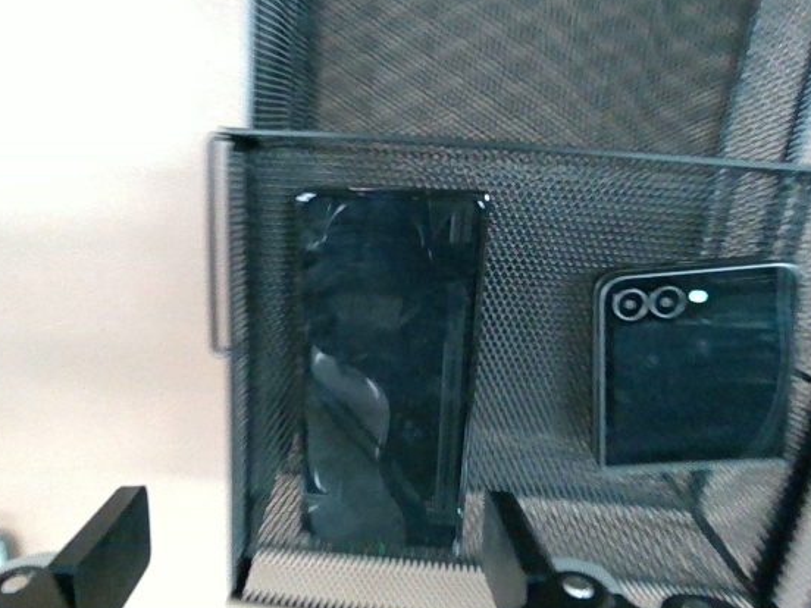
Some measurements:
**Would moving the gripper 3 cm in its pointing direction leave it still before the black flip phone at (694,339)?**
Yes

**The black flip phone at (694,339) is to the right of the end effector, true?**
Yes

**In the wrist cam view, is the black flip phone at (694,339) up or down from where the gripper points, and by how much? Report lengths in centimetres.**
3.7 up

